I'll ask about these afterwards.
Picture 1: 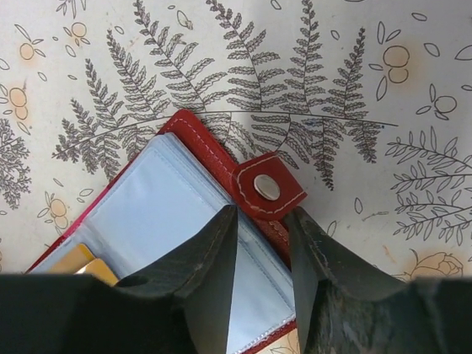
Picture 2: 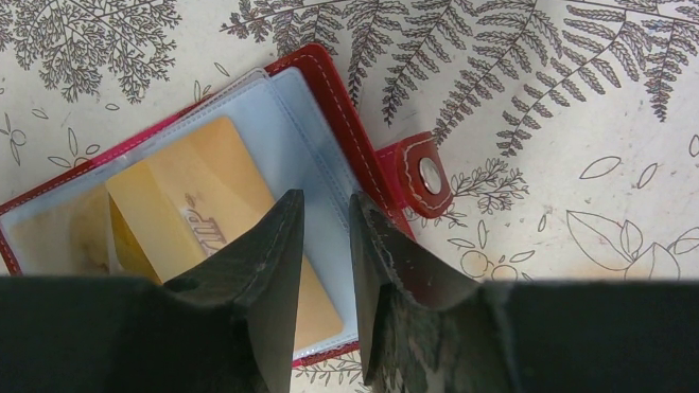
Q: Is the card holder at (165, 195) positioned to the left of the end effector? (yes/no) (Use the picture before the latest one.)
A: Yes.
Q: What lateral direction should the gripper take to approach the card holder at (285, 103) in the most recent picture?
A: Left.
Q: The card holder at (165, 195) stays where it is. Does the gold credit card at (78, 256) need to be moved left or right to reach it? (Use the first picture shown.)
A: Right.
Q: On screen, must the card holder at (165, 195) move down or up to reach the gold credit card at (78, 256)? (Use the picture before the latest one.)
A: Down.
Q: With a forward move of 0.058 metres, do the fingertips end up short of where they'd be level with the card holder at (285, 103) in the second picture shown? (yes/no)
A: No.
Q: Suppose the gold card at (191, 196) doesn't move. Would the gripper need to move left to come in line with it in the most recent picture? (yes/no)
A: Yes.
